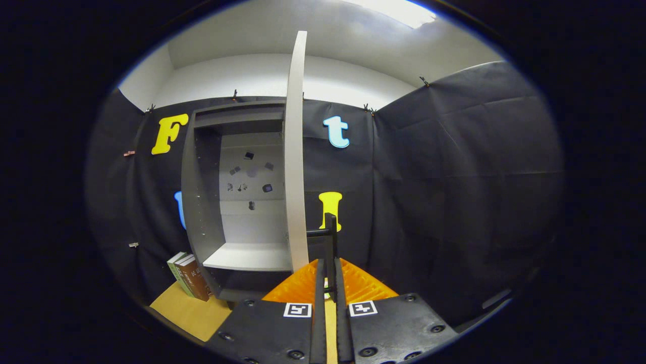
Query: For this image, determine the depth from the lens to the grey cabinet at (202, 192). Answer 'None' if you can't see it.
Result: 51.9 cm
